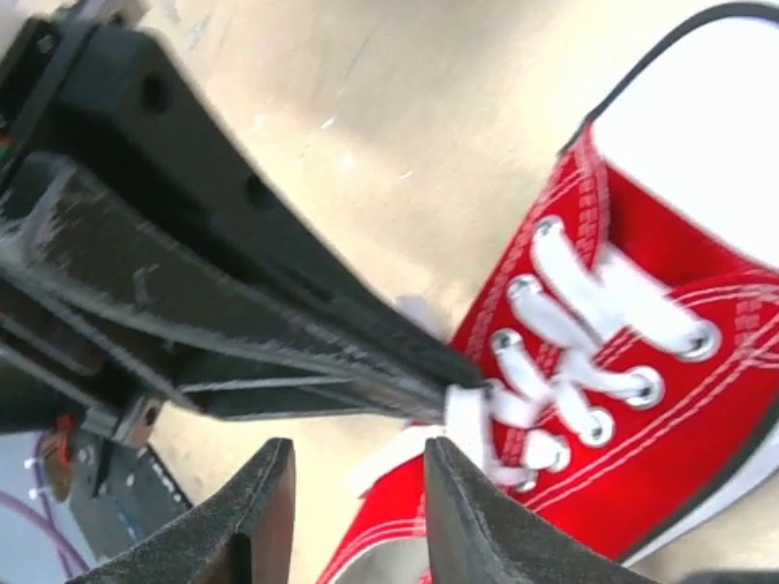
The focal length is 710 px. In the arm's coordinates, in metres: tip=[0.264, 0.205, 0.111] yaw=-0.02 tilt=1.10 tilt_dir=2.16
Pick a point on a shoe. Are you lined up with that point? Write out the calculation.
Shoe: pixel (688, 312)
Where the gripper would land if lowered vertically: (531, 421)
Gap right in the image ≈ 0.043 m
Gap up in the image ≈ 0.029 m
Image right, in the arm's axes = (cos(yaw), sin(yaw)) = (cos(-0.02), sin(-0.02)) = (1.000, -0.020)
Image up, in the arm's axes = (-sin(yaw), cos(yaw)) = (0.020, 1.000)
Move = gap right × image right + gap up × image up = 0.043 × (1.000, -0.020) + 0.029 × (0.020, 1.000) = (0.044, 0.028) m
New position = tip + move = (0.264, 0.205) + (0.044, 0.028) = (0.308, 0.233) m
Distance to move = √(0.044² + 0.028²) = 0.052 m
Lined up (within 0.02 m)? 0.052 ≥ 0.02, so no
